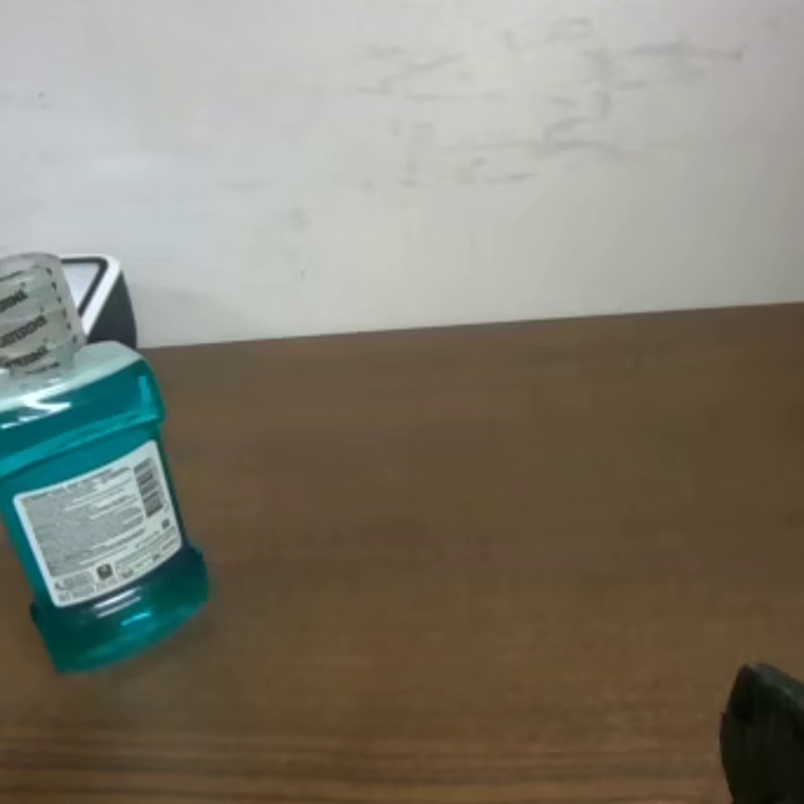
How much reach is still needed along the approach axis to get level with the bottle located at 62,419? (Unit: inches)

7.2 inches

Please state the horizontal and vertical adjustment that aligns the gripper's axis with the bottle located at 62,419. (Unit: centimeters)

10.7 centimeters left, 4.4 centimeters down

